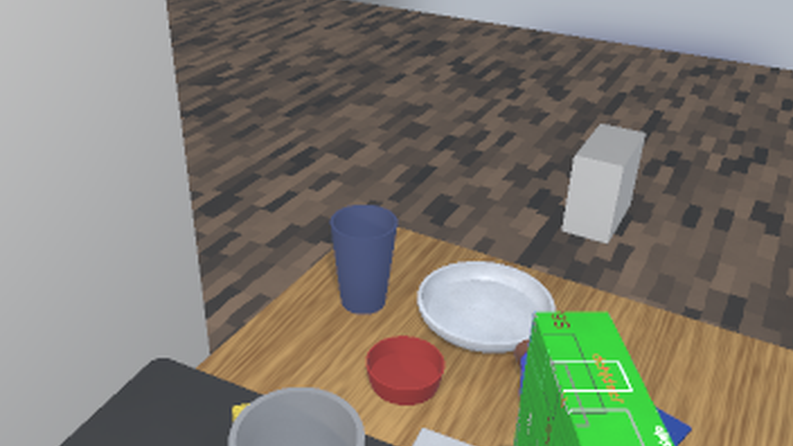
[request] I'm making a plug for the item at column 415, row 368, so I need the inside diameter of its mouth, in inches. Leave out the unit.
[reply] 3
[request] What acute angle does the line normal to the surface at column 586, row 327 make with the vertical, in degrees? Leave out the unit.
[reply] 0
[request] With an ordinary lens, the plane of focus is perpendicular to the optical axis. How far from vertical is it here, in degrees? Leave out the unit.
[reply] 31
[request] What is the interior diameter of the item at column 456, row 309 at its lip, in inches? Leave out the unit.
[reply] 5
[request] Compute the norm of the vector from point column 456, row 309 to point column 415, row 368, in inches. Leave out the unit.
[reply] 4
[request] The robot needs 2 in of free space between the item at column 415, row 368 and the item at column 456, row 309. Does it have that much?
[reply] no
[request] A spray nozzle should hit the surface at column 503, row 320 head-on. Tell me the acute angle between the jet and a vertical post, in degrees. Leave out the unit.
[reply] 0
